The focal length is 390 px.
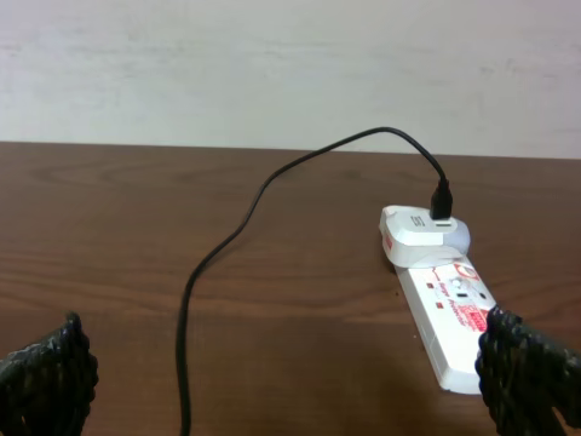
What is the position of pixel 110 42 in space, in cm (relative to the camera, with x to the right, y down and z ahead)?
(-24.9, -24.2, 53.2)

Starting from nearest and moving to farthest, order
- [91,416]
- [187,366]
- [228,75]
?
1. [91,416]
2. [187,366]
3. [228,75]

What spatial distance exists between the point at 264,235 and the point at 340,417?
0.689 ft

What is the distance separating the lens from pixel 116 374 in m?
0.27

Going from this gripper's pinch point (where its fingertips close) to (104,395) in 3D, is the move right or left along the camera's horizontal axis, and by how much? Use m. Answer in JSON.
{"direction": "left", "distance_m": 0.122}

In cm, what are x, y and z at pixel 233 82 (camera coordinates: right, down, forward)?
(-8.4, -19.5, 56.5)

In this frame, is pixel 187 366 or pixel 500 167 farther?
pixel 500 167

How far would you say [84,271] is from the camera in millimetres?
363

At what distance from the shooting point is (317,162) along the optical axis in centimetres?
58.1

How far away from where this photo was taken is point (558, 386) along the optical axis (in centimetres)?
7.0

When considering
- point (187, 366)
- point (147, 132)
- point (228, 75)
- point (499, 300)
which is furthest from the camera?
point (147, 132)

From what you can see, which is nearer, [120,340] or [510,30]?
[120,340]

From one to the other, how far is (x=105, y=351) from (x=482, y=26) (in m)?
0.58

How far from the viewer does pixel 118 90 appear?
56.7cm

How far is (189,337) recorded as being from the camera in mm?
303

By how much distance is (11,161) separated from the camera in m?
0.56

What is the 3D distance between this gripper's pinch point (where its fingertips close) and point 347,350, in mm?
219

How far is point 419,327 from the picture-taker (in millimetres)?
315

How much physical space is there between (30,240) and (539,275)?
51.2 cm

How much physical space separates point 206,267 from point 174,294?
0.145 feet

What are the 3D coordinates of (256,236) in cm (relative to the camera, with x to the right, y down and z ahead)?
(-3.7, 2.0, 42.0)

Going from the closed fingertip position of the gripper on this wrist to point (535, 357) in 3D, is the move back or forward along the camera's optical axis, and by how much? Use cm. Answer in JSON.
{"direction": "back", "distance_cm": 1.9}

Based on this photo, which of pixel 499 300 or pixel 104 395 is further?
pixel 499 300

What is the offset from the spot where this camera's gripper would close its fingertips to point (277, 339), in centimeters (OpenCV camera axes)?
(-0.7, 6.0, 21.0)

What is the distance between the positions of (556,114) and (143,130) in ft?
2.05

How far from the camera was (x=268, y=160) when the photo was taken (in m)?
0.58

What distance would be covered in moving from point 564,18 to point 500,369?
62.0cm
